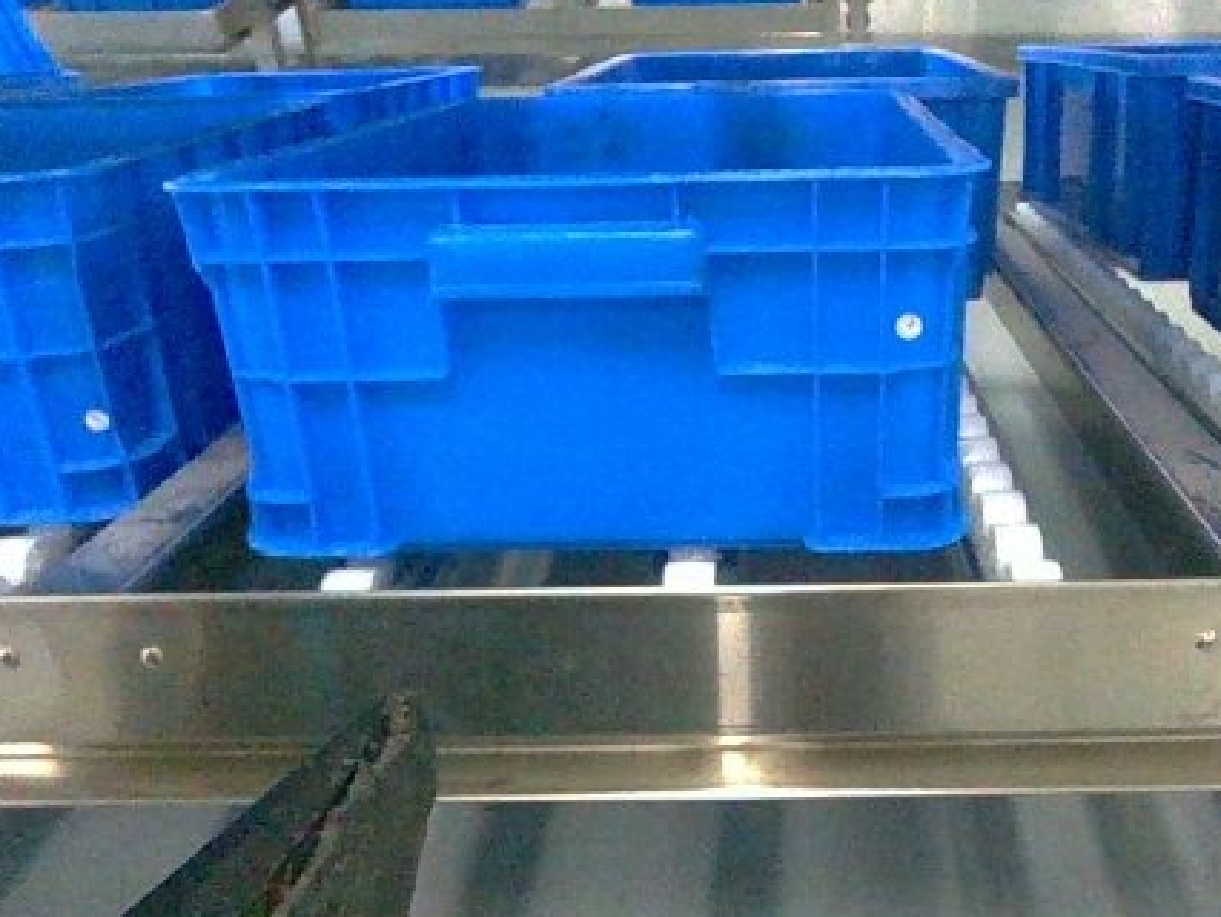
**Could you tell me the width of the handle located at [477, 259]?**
I'd say 2.6 cm.

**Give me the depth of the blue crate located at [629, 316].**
I'd estimate 44.7 cm.

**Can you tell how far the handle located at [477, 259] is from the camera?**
It's about 42.6 cm away.

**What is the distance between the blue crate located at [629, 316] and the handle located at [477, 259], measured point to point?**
About 6.1 cm apart.

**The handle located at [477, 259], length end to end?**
That's around 10.1 cm.

